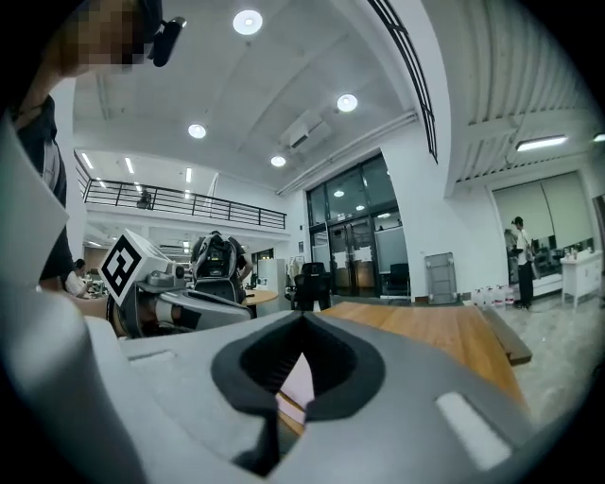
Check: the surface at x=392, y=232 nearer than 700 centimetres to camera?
yes
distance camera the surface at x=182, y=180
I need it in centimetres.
522.8 centimetres
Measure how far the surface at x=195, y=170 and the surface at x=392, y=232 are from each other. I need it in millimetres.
7895 millimetres
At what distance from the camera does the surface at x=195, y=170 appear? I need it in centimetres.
492.3 centimetres
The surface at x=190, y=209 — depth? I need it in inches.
156.9 inches
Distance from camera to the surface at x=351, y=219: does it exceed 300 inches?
no
